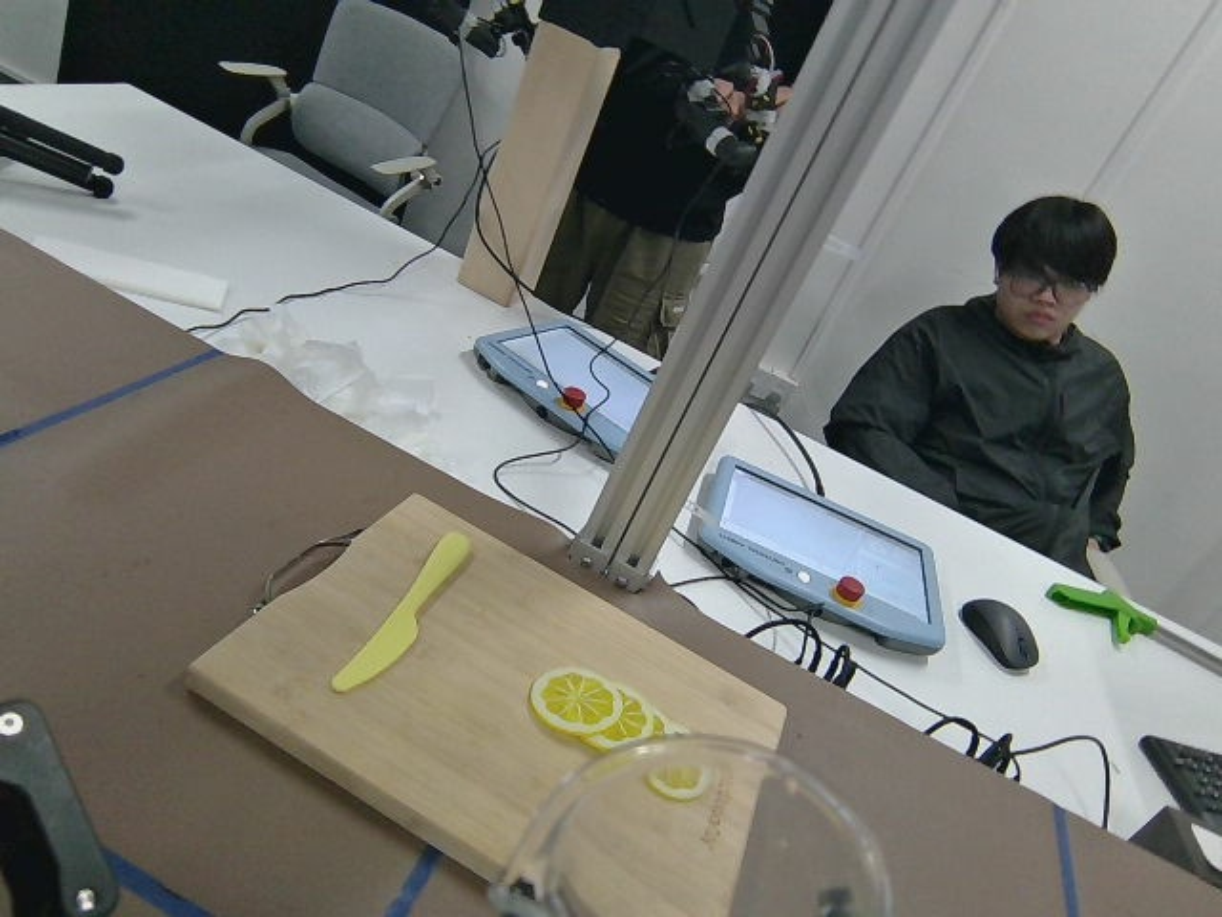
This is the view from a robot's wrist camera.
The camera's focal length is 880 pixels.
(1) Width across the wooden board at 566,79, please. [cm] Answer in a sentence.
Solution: The width across the wooden board at 566,79 works out to 11.6cm.
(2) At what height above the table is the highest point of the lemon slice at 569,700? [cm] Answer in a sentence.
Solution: The top of the lemon slice at 569,700 is 2.9cm above the table.
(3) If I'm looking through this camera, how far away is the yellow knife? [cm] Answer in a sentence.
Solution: The camera depth at the yellow knife is 56.0cm.
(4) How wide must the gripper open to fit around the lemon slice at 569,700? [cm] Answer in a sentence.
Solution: From the image, the width of the lemon slice at 569,700 is estimated at 5.7cm.
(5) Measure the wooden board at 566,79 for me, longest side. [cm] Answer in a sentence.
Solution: The true length of the wooden board at 566,79, not its pixel size, is 38.8cm.
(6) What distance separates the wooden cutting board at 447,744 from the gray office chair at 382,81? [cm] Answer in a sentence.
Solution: Measured point to point, the wooden cutting board at 447,744 and the gray office chair at 382,81 are 221.3cm apart.
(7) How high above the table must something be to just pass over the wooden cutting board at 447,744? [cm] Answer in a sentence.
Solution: Measured up from the table, the highest point of the wooden cutting board at 447,744 is at 1.9cm.
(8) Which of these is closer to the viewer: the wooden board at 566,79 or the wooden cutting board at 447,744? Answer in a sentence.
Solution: Of the wooden board at 566,79 and the wooden cutting board at 447,744, the lower depth value goes to the wooden cutting board.
